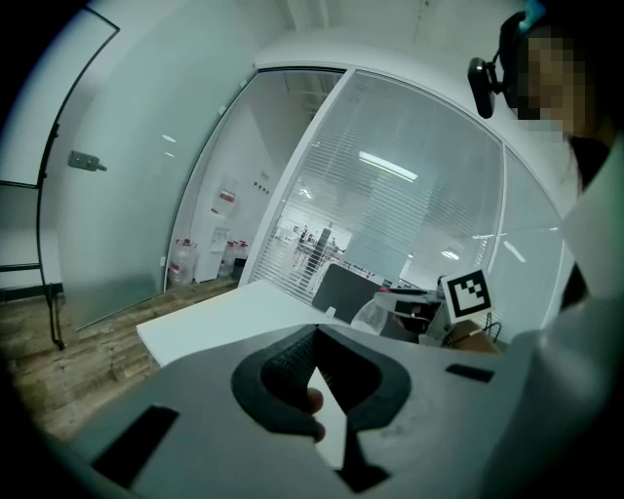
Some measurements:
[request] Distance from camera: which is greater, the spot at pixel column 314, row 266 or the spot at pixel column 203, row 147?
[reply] the spot at pixel column 203, row 147
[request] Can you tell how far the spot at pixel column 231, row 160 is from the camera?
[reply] 150.0 cm
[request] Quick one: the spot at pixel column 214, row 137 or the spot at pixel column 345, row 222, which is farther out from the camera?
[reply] the spot at pixel column 214, row 137
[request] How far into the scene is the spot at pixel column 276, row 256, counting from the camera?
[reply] 79.1 cm
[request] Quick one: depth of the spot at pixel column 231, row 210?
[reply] 167.0 cm
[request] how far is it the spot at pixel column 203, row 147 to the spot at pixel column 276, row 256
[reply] 116.8 cm
